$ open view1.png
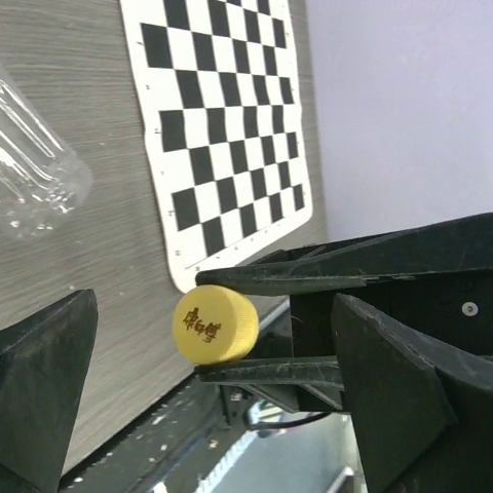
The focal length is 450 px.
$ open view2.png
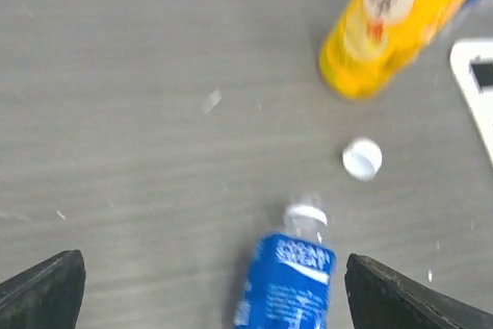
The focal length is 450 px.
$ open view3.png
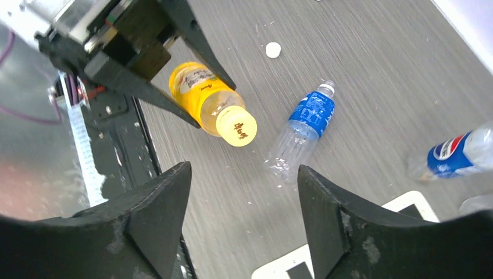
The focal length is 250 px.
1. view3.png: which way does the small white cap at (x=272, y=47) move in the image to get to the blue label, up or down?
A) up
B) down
B
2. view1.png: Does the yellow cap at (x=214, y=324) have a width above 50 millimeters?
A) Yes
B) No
B
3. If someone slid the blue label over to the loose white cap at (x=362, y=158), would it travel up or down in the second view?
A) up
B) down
A
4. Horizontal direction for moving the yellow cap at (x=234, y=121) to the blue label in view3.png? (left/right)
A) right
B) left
A
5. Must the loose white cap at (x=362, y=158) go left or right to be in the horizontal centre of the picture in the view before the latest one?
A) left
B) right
A
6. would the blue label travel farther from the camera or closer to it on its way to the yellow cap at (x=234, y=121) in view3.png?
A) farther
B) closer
B
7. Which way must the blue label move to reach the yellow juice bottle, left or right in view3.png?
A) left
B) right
A
